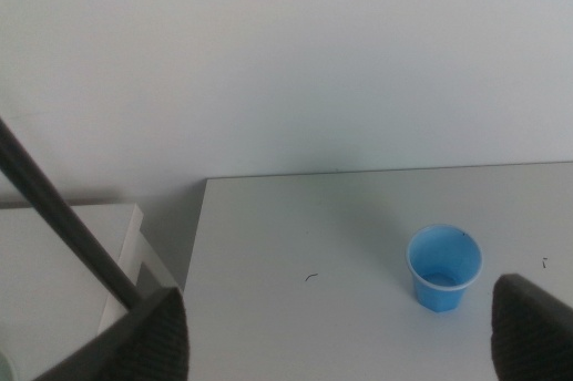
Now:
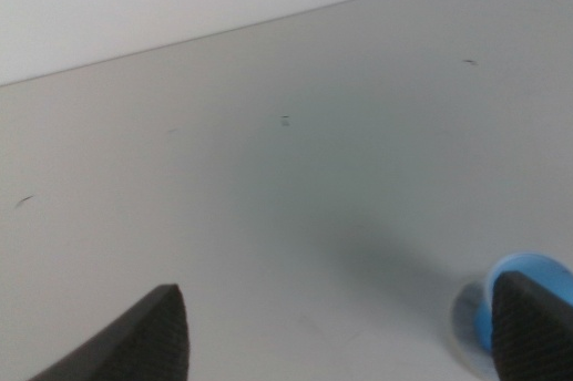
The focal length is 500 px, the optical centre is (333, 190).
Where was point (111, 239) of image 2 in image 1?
[382, 334]
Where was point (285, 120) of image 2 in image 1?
[547, 258]
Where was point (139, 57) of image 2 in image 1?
[419, 169]
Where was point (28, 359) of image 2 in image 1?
out of view
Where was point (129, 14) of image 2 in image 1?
[425, 139]
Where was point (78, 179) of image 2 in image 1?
[360, 271]
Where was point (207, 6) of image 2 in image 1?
[491, 139]
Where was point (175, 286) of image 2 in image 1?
on the gripper
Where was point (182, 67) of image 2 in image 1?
[455, 186]
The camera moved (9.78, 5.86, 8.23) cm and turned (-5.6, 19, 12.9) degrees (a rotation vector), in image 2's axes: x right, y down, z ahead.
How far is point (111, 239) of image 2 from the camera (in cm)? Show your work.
Match in image 1: (382, 334)
Lens distortion: small
Corrected for the turn = (382, 334) rotated by (5.6, -19, -12.9) degrees = (242, 288)
Disparity in x = 242 - 111 = 131 px
Pixels from centre = 242 - 333 = -91 px
Depth = (focal length * move right - pixels from centre * move ahead) / disparity = (500 * 9.78 - (-91) * 8.23) / 131 = (4890 - (-748.93)) / 131 = 5638.93 / 131 = 43.0 cm
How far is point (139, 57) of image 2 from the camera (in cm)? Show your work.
Match in image 1: (419, 169)
Lens distortion: small
Corrected for the turn = (419, 169) rotated by (5.6, -19, -12.9) degrees = (240, 120)
Disparity in x = 240 - 139 = 101 px
Pixels from centre = 240 - 333 = -93 px
Depth = (focal length * move right - pixels from centre * move ahead) / disparity = (500 * 9.78 - (-93) * 8.23) / 101 = (4890 - (-765.39)) / 101 = 5655.39 / 101 = 56.0 cm
